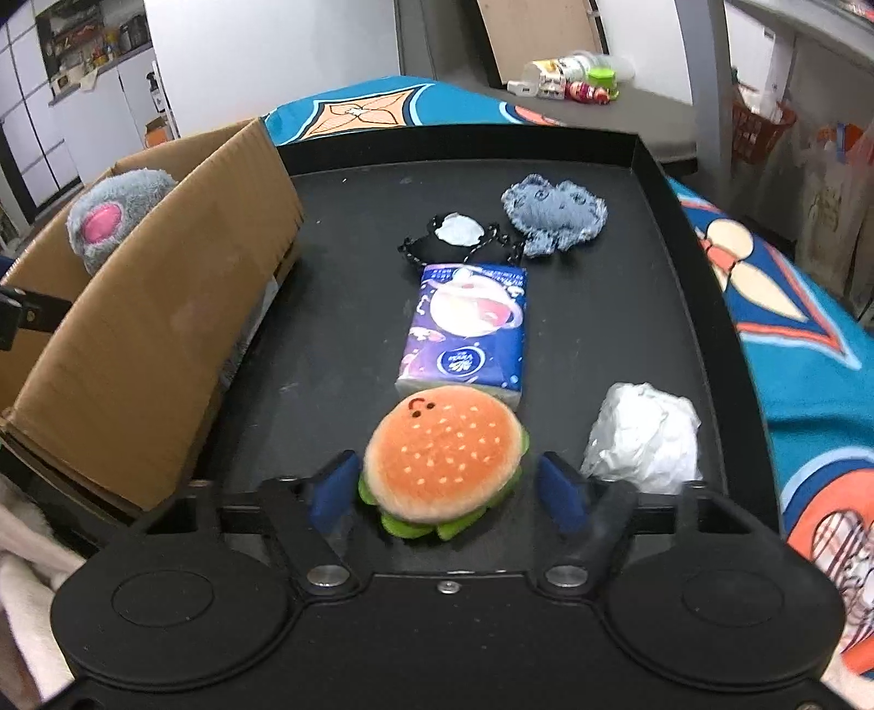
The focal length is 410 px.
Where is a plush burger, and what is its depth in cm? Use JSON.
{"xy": [442, 456], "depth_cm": 11.7}
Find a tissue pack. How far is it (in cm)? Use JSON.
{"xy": [467, 333], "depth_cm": 17.3}
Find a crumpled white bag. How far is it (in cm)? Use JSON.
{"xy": [644, 437], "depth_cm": 13.2}
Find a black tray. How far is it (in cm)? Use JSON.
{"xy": [601, 339], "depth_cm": 19.3}
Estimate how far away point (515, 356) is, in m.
0.166
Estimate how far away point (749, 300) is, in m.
0.207
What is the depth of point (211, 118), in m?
1.082
